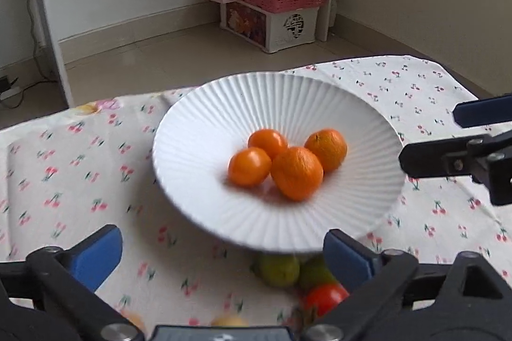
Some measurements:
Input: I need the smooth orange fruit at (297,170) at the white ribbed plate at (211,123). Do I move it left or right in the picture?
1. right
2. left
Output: 2. left
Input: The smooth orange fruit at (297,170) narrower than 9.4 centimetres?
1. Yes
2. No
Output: 1. Yes
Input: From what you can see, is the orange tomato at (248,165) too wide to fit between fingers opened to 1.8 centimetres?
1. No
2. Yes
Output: 2. Yes
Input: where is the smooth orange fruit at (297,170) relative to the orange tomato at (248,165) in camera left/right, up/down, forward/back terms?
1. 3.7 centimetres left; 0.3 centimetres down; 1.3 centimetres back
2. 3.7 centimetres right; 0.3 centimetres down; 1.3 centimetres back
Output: 2. 3.7 centimetres right; 0.3 centimetres down; 1.3 centimetres back
